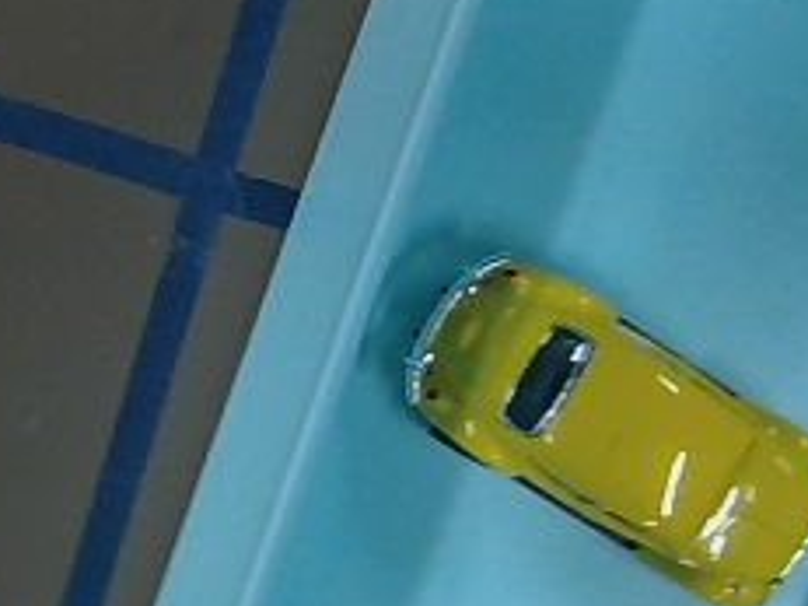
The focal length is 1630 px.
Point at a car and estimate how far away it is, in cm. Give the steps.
Position in the image: (529, 369)
Edge pixels: (570, 510), (667, 348)
Span in the image = √((667 - 570)² + (510 - 348)²) = 189 px
True span ≈ 4.2 cm
Distance = focal length · true span / span in the image = 1630 · 4.2 / 189 = 36.2 cm
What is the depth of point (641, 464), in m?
0.365
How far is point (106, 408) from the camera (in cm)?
38.3
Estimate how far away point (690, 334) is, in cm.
39.8
